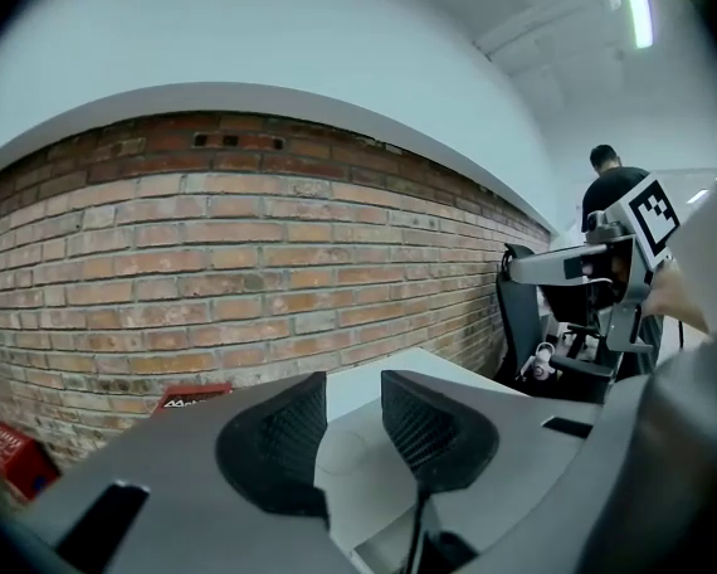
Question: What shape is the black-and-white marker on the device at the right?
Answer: The marker is square.

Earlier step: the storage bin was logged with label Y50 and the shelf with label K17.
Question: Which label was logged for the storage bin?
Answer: Y50

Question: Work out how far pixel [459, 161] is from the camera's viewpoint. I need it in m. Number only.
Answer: 0.545

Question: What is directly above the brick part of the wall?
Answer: A smooth, pale section of wall is above the bricks.

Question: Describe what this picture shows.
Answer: A wide-angle view past two black gripper fingers shows a room with a brick wall, a white surface, and a person in dark clothing near another device with a black-and-white marker.

